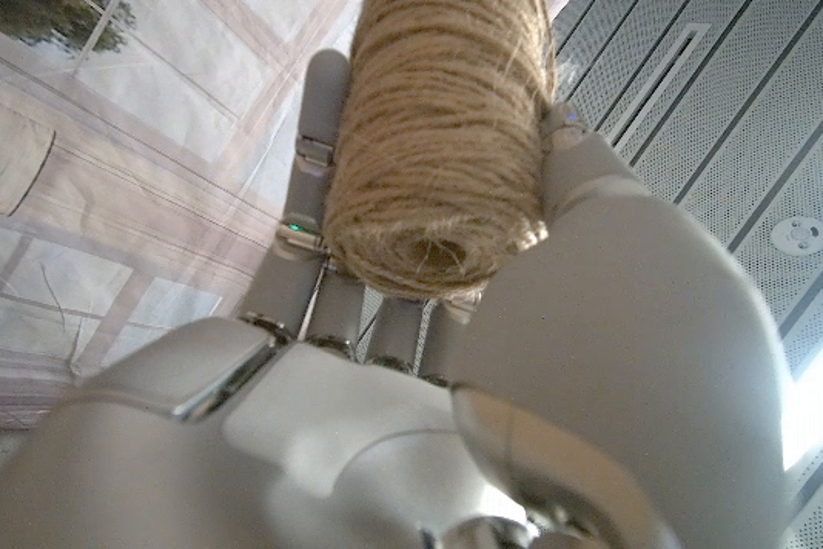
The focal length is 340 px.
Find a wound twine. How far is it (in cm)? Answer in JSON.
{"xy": [444, 134], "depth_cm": 8.4}
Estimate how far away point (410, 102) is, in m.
0.086
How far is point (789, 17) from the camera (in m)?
1.135
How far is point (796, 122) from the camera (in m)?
1.050
